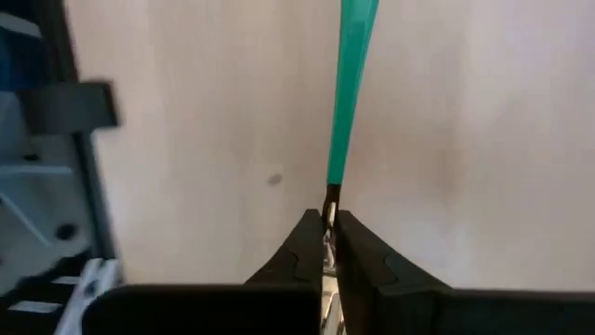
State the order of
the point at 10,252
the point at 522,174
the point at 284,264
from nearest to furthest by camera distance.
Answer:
1. the point at 284,264
2. the point at 522,174
3. the point at 10,252

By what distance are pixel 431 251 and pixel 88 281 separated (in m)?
0.190

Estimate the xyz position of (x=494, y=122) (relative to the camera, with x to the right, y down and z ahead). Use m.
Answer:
(0.081, -0.020, 0.124)

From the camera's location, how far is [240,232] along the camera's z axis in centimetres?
15.8

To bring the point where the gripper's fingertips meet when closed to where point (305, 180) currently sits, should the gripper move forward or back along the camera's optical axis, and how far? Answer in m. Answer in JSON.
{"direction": "forward", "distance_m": 0.036}

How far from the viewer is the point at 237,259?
0.532 feet

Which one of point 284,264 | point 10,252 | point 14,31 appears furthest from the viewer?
point 10,252

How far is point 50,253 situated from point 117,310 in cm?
20.5

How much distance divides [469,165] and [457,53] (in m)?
0.047

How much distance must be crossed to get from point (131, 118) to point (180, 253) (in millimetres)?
77

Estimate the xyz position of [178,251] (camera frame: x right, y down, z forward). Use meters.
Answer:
(-0.067, 0.046, 0.168)

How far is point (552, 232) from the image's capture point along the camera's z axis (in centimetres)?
12.9

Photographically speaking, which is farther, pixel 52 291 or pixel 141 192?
pixel 52 291

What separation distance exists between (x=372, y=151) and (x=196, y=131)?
86mm

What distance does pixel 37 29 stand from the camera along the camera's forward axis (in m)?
0.154

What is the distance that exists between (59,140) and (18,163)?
36mm

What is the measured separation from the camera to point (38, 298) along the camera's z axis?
197 mm

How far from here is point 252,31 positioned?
13.5 centimetres

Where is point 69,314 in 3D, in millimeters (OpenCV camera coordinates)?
(-127, 80, 166)

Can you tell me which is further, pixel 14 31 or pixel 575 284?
pixel 14 31

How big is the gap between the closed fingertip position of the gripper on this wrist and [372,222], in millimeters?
43

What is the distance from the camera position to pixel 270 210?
0.499 ft

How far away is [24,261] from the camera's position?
19.2 centimetres

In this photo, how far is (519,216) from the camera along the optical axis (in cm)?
13.0

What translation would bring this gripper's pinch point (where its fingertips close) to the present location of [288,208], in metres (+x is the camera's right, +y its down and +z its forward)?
(-0.016, 0.001, 0.041)

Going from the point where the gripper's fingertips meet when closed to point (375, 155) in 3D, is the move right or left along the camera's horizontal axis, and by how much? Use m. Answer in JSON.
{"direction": "right", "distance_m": 0.024}
